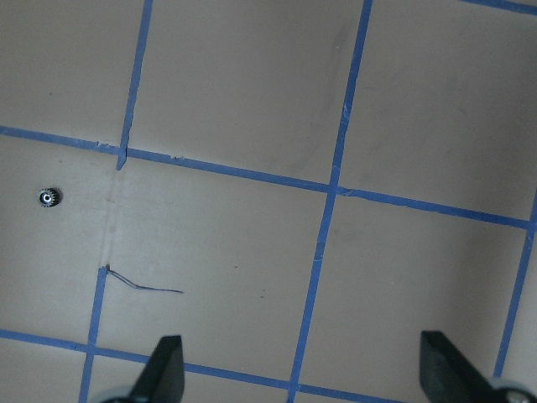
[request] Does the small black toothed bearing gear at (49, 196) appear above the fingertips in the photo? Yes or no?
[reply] Yes.
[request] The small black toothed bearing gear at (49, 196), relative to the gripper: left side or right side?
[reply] The small black toothed bearing gear at (49, 196)? left.
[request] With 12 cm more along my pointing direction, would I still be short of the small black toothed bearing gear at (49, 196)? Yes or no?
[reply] Yes.
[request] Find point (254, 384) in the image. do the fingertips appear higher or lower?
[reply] The fingertips are higher in the image.
